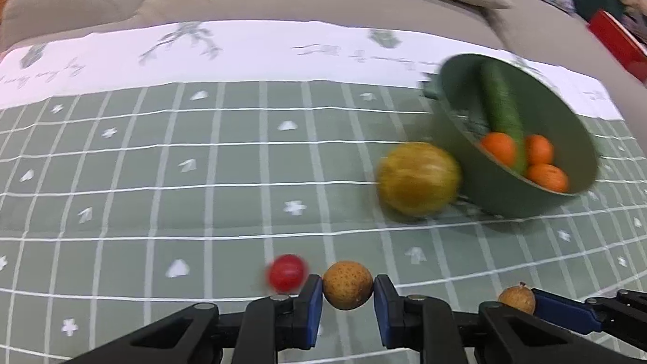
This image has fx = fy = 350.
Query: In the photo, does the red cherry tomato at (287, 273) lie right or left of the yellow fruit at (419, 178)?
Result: left
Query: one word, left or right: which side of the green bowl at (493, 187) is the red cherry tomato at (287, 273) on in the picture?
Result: left
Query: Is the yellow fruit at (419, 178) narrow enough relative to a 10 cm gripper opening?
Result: yes
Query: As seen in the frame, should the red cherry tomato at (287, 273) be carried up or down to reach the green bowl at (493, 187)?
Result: up
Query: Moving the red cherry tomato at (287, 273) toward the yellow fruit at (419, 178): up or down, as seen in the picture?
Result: up
